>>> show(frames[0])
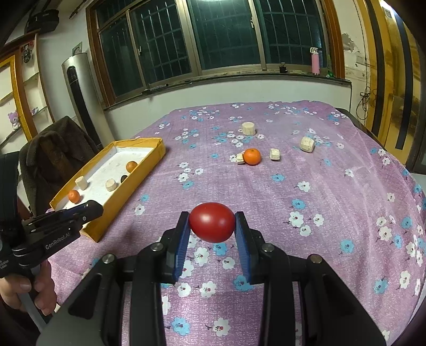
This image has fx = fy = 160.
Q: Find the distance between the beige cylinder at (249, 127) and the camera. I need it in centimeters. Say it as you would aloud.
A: forty-one centimetres
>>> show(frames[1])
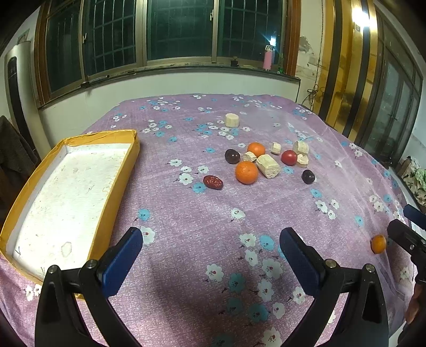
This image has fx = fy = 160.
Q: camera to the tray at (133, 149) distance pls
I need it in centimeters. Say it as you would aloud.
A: twenty-six centimetres
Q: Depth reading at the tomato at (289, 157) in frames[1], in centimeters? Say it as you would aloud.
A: twenty-eight centimetres
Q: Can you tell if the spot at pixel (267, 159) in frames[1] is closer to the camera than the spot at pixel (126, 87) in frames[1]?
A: yes
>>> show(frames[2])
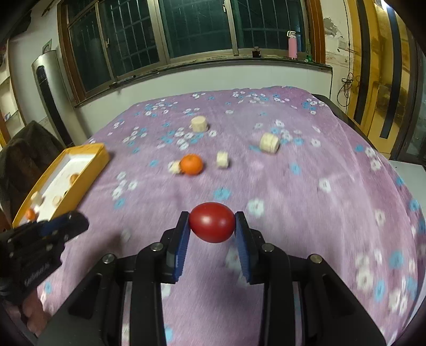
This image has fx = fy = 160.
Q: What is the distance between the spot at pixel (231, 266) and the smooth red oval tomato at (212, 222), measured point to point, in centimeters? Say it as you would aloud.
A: nine centimetres
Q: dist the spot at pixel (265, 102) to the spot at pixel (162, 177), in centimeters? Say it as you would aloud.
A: thirty-eight centimetres
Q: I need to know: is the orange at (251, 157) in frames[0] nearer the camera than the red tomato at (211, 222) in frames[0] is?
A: no
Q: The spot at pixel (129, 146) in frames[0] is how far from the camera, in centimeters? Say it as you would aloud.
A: forty-seven centimetres
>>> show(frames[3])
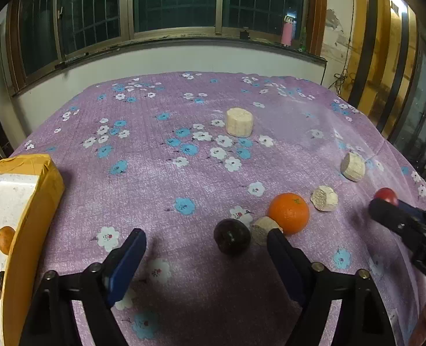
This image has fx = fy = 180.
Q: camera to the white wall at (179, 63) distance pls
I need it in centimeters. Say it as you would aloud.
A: ninety-six centimetres
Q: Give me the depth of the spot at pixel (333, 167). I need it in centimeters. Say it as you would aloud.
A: nineteen centimetres
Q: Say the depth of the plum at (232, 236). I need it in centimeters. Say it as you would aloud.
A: eleven centimetres
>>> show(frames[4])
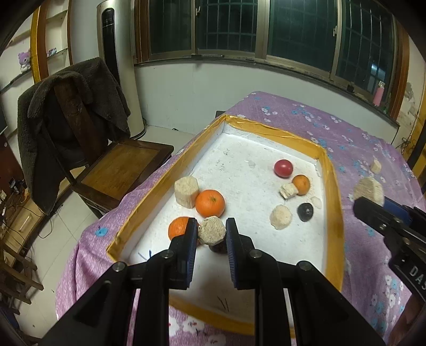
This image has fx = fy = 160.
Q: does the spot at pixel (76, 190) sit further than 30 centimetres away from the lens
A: yes
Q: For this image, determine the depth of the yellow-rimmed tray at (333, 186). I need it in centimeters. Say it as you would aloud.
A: twenty centimetres
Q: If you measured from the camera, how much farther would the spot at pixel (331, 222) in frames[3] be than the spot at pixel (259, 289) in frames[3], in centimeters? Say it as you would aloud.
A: four centimetres
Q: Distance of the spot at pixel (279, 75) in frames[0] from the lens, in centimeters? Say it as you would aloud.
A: one hundred one centimetres
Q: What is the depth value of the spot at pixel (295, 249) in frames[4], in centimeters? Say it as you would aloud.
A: seventeen centimetres
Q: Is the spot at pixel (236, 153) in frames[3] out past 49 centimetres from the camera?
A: no
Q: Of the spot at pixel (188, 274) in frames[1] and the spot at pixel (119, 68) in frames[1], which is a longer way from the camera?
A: the spot at pixel (119, 68) in frames[1]
